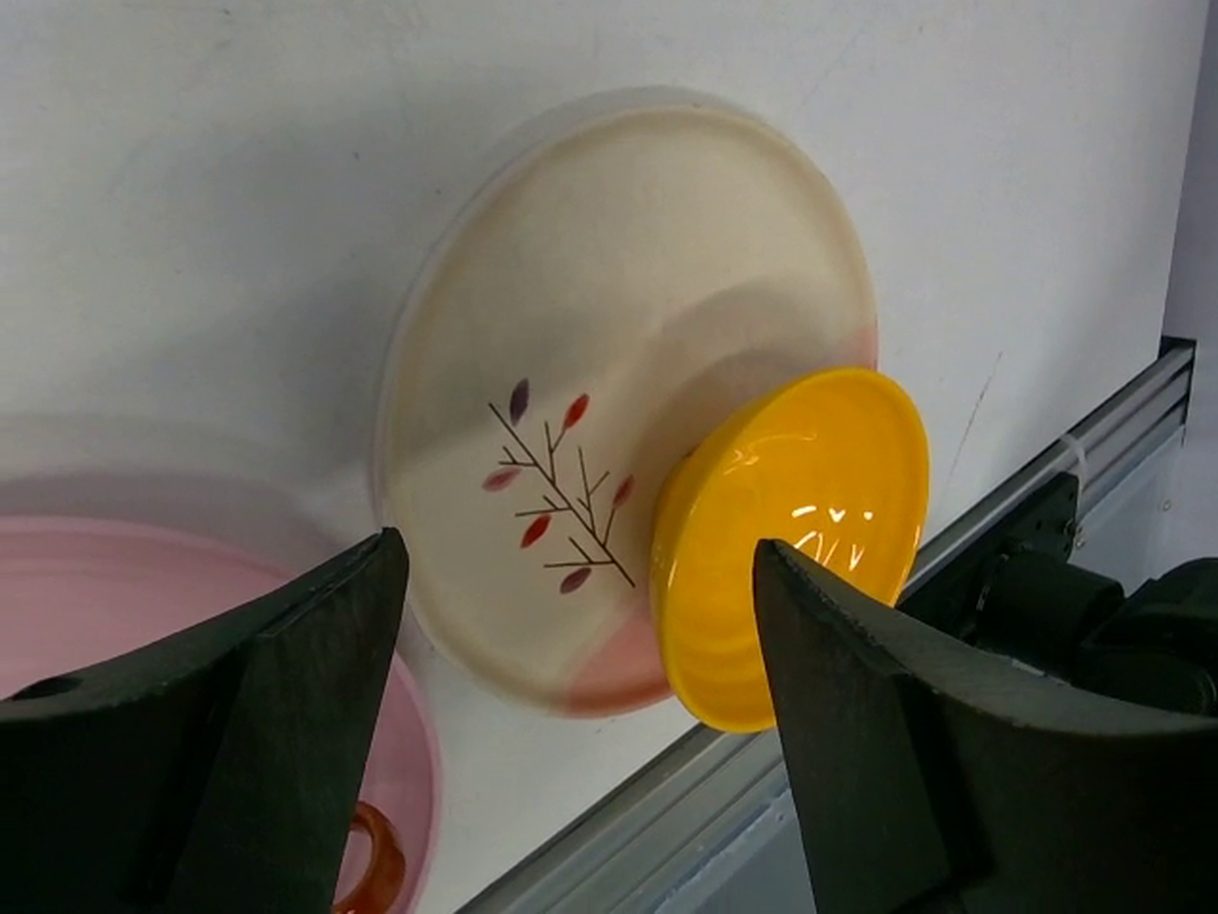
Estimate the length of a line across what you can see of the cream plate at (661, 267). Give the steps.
Physical span ≈ 20.0 cm
Edge pixels: (443, 649), (768, 127)
Span in the image = √((768 - 443)² + (649 - 127)²) = 615 px
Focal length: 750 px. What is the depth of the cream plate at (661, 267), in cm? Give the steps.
Depth = focal length · physical span / span in the image = 750 · 20.0 / 615 = 24.4 cm
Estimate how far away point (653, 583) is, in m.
0.227
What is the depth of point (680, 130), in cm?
22.9
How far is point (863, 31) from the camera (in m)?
0.274
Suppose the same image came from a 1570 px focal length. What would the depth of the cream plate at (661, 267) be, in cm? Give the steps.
Depth = focal length · physical span / span in the image = 1570 · 20.0 / 615 = 51.1 cm
